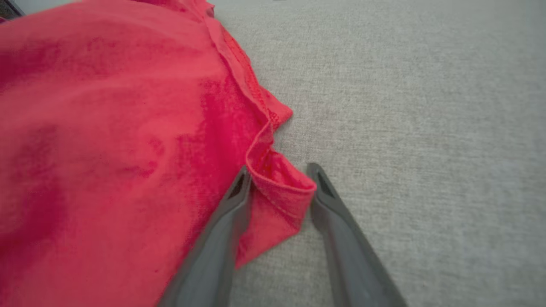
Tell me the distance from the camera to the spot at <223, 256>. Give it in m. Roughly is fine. The spot at <223, 256> sits about 0.07 metres away.
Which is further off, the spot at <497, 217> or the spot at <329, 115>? The spot at <329, 115>, it's more distant.
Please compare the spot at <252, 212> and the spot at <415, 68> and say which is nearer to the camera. Looks like the spot at <252, 212>.
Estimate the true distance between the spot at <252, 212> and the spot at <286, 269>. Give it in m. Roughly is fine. ~0.03 metres
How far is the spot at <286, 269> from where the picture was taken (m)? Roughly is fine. Its depth is about 0.08 metres.
